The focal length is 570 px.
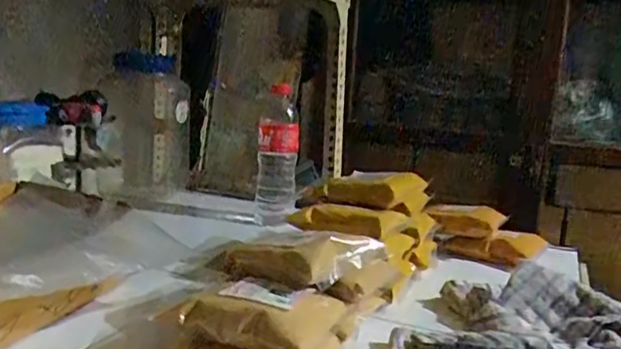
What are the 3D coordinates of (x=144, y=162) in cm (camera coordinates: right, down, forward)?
(-34.5, -2.6, 118.2)

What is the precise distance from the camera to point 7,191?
0.63m

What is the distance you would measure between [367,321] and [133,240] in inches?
9.36

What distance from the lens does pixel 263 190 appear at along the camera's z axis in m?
0.92

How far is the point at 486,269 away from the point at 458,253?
1.84 inches

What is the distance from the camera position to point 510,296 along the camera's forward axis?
0.56m

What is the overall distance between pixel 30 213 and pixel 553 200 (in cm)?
68.3

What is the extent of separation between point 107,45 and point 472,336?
2.912 ft

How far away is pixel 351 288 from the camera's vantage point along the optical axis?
514 mm

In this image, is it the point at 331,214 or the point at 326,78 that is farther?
the point at 326,78

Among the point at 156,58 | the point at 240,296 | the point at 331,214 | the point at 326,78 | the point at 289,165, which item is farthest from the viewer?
the point at 156,58

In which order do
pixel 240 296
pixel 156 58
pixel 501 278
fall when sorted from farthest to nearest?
1. pixel 156 58
2. pixel 501 278
3. pixel 240 296

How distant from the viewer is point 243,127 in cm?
116.9

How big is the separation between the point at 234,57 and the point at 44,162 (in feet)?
1.44

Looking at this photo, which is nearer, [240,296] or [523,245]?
[240,296]

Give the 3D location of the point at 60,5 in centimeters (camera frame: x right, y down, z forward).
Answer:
(-38.7, -26.1, 87.8)

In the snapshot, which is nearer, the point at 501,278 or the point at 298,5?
the point at 501,278

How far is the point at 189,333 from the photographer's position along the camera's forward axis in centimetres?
44.8

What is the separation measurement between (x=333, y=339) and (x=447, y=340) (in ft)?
0.30

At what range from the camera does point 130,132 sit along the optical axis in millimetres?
1156

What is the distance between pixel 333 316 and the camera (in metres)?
0.49

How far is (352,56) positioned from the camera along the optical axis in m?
1.11

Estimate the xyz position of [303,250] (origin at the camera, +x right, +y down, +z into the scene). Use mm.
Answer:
(-6, 66, 491)
